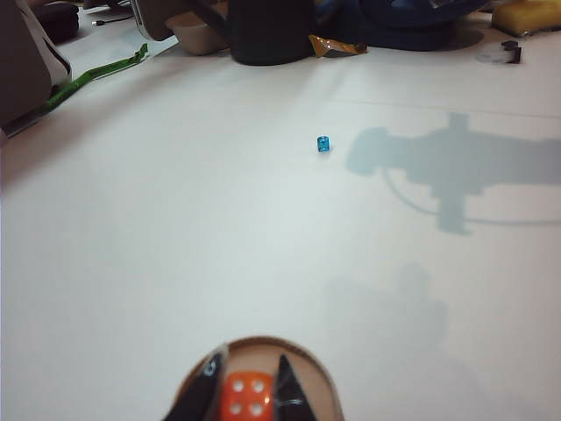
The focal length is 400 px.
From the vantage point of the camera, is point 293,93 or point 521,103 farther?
point 293,93

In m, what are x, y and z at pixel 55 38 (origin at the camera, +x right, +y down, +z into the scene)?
(-0.478, -0.357, 0.821)

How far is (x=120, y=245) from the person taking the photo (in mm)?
324

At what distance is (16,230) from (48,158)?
0.126 meters

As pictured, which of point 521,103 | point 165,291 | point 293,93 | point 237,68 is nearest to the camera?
point 165,291

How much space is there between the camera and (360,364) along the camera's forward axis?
0.223m

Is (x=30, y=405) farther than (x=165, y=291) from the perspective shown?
No

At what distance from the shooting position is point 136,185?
38.9cm

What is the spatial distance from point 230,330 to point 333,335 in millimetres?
64

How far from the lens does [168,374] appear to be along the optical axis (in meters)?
0.232

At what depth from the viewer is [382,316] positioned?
0.808 ft

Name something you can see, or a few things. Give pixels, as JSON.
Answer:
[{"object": "small orange cube die", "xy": [244, 396]}]

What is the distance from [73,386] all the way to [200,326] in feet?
0.254

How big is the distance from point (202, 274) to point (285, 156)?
16.3cm

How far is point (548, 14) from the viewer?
56.2cm

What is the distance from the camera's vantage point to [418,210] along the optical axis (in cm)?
31.8

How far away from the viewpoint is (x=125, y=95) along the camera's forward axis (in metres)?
0.574

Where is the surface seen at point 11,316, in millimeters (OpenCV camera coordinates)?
(-192, 73, 278)
